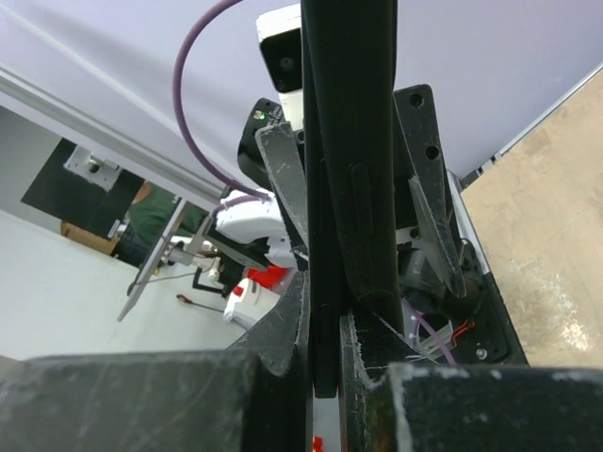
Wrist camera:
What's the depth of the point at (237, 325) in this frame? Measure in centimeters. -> 87.1
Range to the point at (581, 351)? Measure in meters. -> 0.415
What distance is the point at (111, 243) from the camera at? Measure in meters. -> 2.882
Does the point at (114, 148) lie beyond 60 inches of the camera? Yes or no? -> No
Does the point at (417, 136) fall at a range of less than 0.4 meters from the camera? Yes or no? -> Yes
